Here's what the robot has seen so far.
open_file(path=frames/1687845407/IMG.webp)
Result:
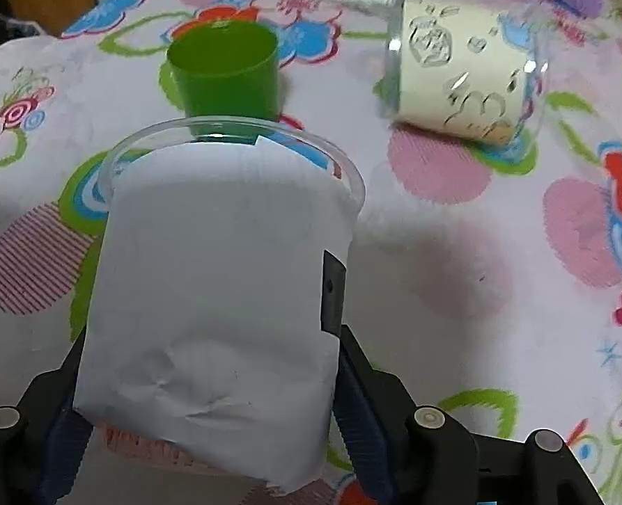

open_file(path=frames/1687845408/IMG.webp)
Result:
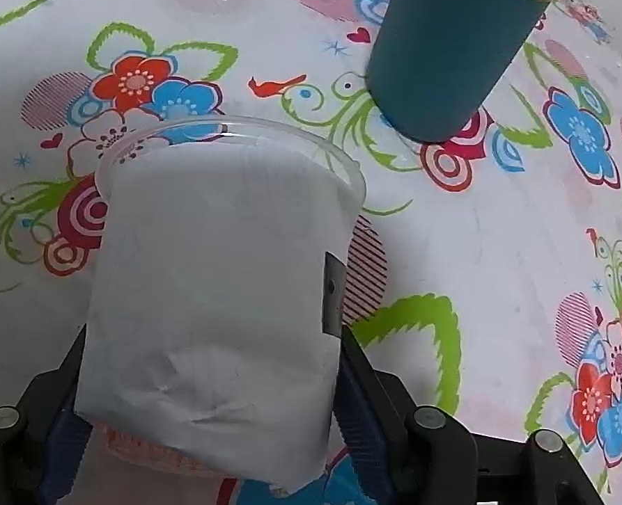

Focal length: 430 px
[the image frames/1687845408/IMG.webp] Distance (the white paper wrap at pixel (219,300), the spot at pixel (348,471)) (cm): 9.1
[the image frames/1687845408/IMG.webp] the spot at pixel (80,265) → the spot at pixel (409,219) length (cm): 13.3
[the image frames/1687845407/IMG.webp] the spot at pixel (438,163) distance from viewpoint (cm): 20.2
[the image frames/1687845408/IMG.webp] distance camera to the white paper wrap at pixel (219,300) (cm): 7.9
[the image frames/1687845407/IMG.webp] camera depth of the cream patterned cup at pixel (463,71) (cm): 16.4
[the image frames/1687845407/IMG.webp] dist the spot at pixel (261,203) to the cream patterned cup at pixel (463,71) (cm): 12.5
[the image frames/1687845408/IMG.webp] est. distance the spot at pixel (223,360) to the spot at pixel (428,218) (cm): 13.3
